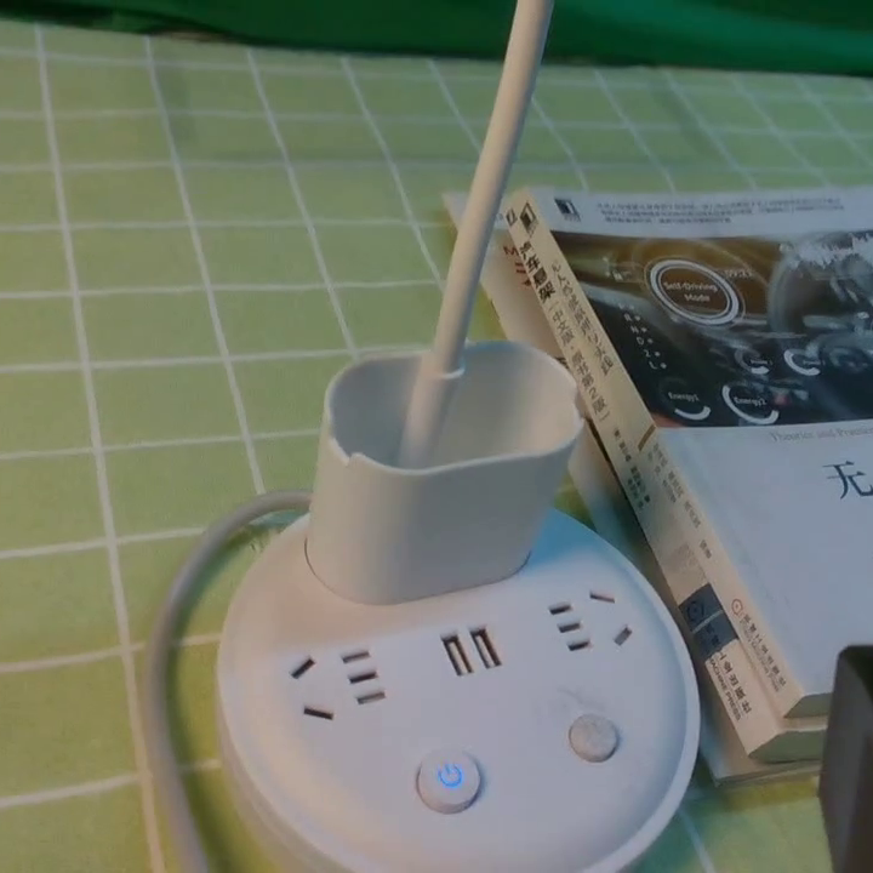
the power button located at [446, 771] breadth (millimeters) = 16
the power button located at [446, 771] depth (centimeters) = 27.0
